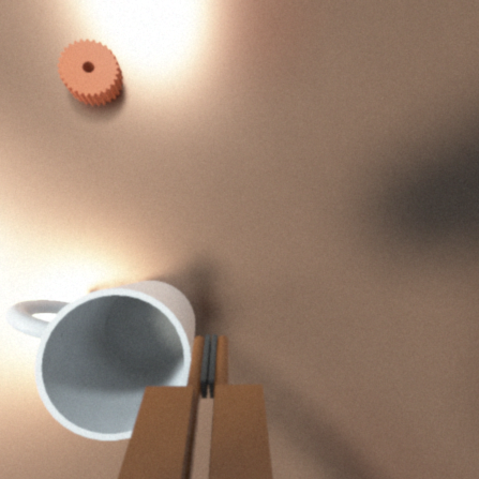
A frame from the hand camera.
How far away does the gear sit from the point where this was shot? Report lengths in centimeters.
About 24.4 cm.
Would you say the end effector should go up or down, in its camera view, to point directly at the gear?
Up.
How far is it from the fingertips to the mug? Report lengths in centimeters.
About 14.3 cm.
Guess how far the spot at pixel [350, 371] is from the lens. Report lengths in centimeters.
About 27.4 cm.
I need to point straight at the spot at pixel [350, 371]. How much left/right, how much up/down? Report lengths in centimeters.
Right by 11.0 cm, down by 11.9 cm.
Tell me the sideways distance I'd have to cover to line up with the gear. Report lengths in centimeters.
Left by 10.5 cm.
